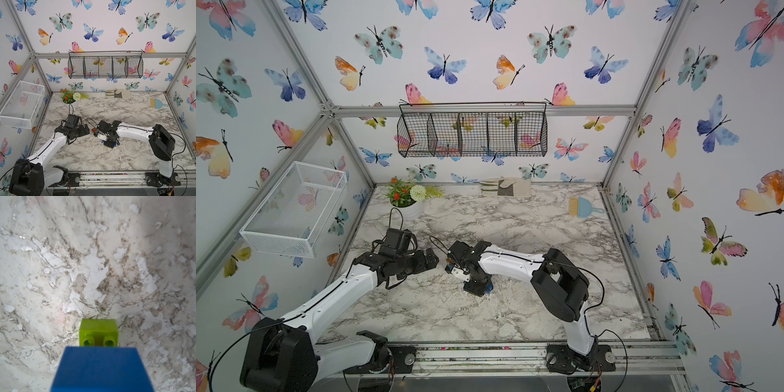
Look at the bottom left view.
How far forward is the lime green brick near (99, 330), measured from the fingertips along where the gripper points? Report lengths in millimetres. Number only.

14

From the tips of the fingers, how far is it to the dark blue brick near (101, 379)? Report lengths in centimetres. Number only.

4.1

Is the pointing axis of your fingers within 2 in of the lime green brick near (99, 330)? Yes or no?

Yes

